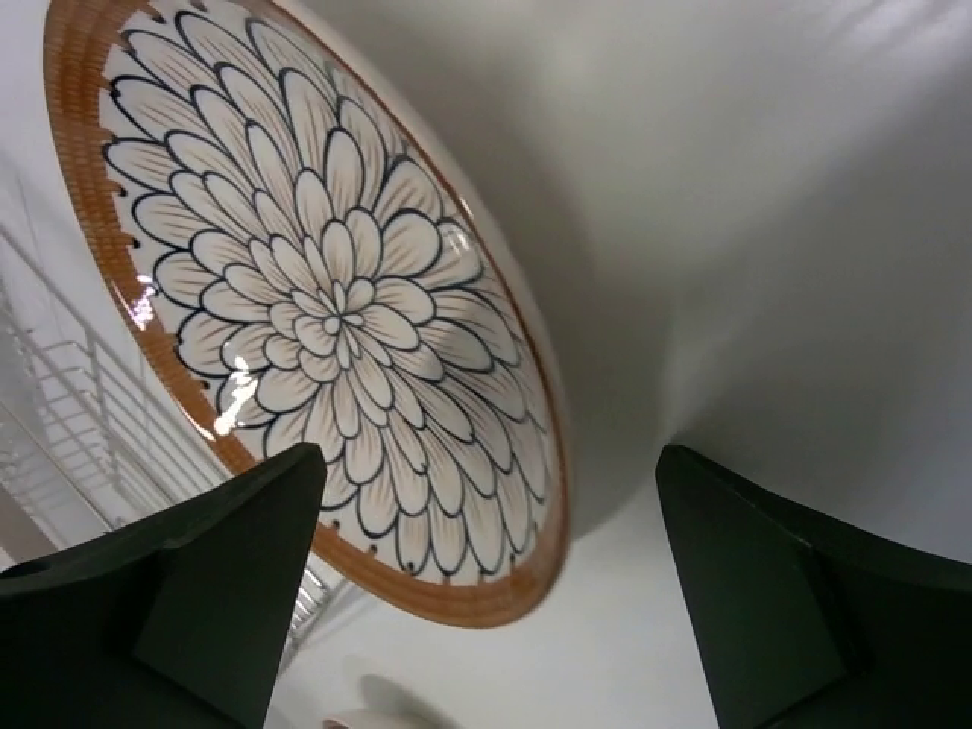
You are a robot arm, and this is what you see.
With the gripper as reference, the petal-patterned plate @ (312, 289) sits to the left.
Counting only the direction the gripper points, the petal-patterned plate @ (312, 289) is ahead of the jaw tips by 2.8in.
